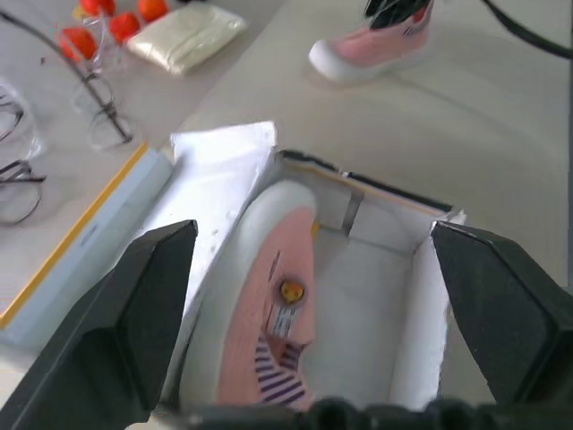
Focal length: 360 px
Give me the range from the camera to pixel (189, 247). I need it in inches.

3.8 inches

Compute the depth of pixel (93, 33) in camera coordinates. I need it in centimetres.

42.7 centimetres

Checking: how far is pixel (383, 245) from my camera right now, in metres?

0.285 metres

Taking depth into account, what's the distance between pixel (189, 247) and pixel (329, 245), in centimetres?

19.7 centimetres

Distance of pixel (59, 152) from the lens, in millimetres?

339 millimetres

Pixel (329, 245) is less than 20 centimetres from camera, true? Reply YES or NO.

NO

